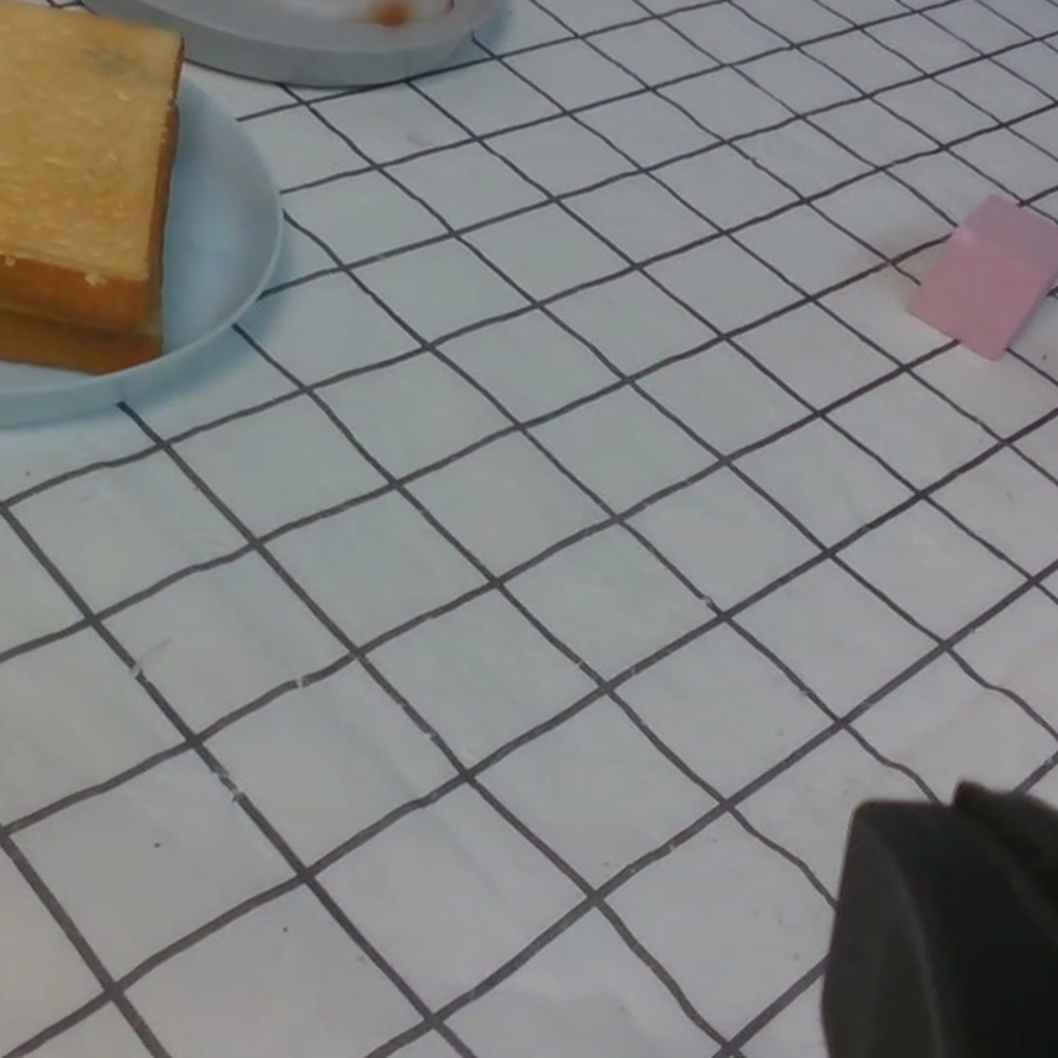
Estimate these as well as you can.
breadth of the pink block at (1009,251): 1.4 inches.
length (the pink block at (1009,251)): 1.9 inches.
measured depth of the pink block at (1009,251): 19.7 inches.
